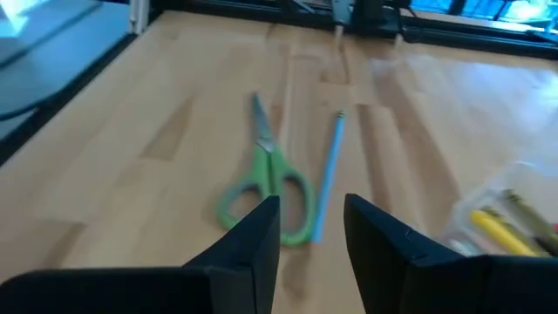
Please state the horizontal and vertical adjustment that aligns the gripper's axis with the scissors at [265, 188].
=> 28 millimetres left, 56 millimetres down.
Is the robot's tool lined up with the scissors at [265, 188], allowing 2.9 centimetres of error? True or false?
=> False.
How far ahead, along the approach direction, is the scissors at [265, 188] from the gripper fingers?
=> 125 millimetres.
